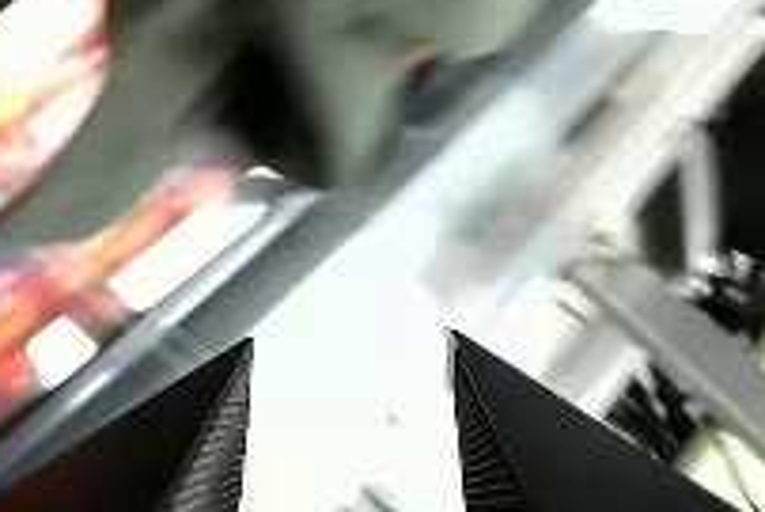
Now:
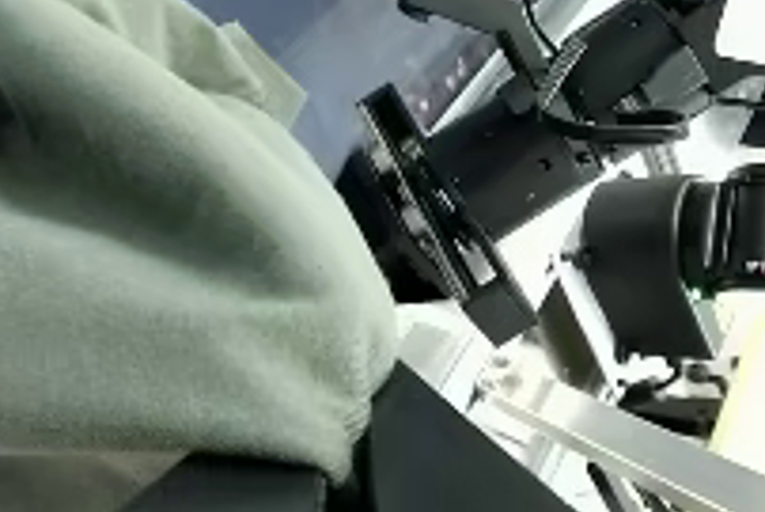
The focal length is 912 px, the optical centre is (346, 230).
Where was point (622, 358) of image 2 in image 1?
[716, 249]
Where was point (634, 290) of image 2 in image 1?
out of view
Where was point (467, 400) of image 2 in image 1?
[548, 271]
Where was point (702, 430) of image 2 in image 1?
[750, 326]
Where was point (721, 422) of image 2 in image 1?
out of view
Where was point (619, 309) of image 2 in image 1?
[739, 198]
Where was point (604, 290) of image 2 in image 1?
[731, 172]
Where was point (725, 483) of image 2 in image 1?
out of view
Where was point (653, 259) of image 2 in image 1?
out of view
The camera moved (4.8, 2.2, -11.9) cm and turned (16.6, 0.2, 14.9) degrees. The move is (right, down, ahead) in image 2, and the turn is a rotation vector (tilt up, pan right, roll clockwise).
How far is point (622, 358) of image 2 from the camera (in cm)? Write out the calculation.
In image 1: (716, 249)
Lens distortion: small
With the camera's turn undone = (716, 249) rotated by (-16.6, -0.2, -14.9) degrees = (752, 418)
Shift in x = 752 - 622 = 130 px
Pixels from centre = 752 - 346 = 406 px
Depth = (focal length · move right - pixels from centre · move ahead) / shift = (912 · 4.8 - 406 · (-11.9)) / 130 = (4377.6 - (-4831.4)) / 130 = 9209 / 130 = 70.8 cm
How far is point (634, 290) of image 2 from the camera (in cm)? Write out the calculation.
In image 1: out of view, so can't triangulate
Estimated depth ≈ 65.9 cm
